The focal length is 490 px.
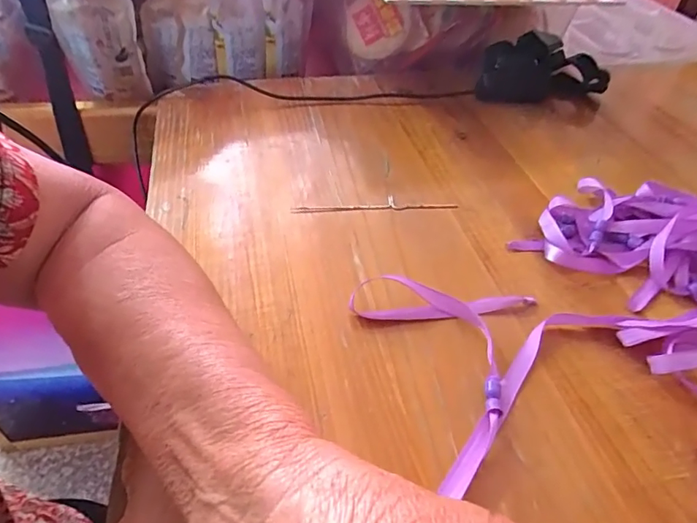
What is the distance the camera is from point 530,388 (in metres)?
0.257

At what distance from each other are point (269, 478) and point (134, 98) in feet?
1.700

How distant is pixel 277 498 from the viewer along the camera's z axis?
0.441ft

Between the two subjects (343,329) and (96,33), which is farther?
(96,33)

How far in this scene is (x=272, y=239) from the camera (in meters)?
0.336

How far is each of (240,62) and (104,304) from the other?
42.5 centimetres

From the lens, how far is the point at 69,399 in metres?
0.892

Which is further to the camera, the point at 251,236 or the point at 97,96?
the point at 97,96

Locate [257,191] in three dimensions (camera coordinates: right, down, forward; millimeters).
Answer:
(-70, -54, 376)

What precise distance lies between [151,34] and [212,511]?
0.535 meters

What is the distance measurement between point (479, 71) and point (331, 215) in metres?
0.278

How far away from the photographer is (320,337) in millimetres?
283

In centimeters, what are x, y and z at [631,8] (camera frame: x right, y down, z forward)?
(51.4, -46.0, 88.6)

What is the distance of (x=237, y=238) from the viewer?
33.4 cm

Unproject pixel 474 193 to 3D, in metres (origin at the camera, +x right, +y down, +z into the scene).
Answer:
(0.098, -0.053, 0.381)

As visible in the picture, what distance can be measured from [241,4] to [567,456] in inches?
19.83

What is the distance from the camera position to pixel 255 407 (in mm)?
164

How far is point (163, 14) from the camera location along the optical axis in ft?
1.690

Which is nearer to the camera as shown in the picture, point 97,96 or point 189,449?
point 189,449

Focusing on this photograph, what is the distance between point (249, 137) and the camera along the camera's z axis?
0.434 m

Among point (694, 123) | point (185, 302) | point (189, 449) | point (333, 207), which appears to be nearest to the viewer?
point (189, 449)

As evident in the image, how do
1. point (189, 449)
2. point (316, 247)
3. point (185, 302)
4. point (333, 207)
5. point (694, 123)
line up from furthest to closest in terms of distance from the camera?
point (694, 123)
point (333, 207)
point (316, 247)
point (185, 302)
point (189, 449)

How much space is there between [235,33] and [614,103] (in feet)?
1.373
